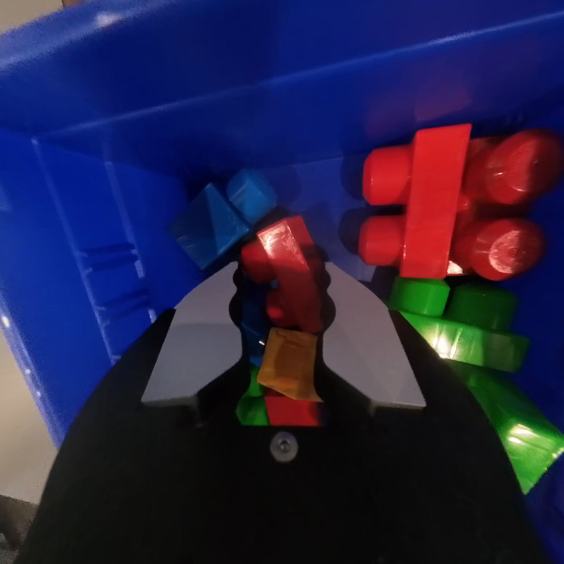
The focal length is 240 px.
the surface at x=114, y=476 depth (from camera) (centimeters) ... 4.8
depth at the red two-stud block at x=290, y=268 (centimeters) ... 12.4
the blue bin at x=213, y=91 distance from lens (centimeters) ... 6.7
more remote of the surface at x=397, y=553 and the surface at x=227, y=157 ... surface at x=227, y=157
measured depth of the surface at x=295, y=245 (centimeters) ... 11.9
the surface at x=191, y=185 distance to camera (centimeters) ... 15.7
